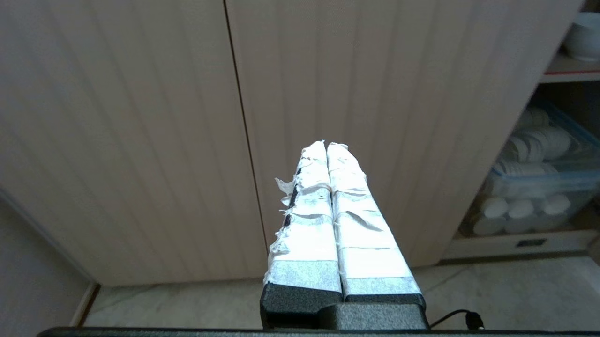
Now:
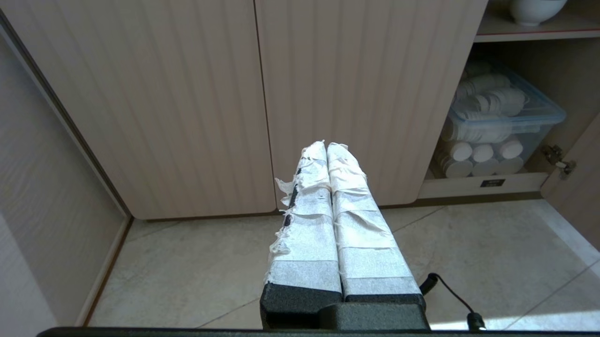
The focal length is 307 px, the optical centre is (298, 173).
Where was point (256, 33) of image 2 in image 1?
[238, 87]
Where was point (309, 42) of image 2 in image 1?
[311, 97]
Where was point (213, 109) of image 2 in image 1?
[186, 175]
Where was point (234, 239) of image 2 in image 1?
[220, 309]
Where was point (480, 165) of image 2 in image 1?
[515, 220]
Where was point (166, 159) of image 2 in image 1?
[132, 227]
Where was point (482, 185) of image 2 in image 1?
[518, 245]
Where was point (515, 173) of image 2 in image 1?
[558, 231]
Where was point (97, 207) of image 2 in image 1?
[51, 279]
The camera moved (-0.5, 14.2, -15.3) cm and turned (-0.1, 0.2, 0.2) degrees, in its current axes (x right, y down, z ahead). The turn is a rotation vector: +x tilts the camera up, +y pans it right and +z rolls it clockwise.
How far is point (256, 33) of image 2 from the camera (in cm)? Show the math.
Match in image 1: (238, 87)
Lens distortion: small
Corrected for the turn = (238, 87) rotated by (0.1, -0.2, -0.2) degrees = (237, 87)
Disparity in y = 87 - 33 = 54 px
Pixels from centre = 87 - 173 = -86 px
Depth = (focal length * move down - pixels from centre * move ahead) / disparity = (307 * 14.2 - (-86) * (-15.3)) / 54 = (4359.4 - 1315.8) / 54 = 3043.6 / 54 = 56.4 cm
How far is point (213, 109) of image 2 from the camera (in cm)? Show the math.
Match in image 1: (186, 175)
Lens distortion: small
Corrected for the turn = (186, 175) rotated by (0.1, -0.2, -0.2) degrees = (185, 175)
Disparity in y = 175 - 109 = 66 px
Pixels from centre = 175 - 173 = 2 px
Depth = (focal length * move down - pixels from centre * move ahead) / disparity = (307 * 14.2 - 2 * (-15.3)) / 66 = (4359.4 - (-30.6)) / 66 = 4390 / 66 = 66.5 cm
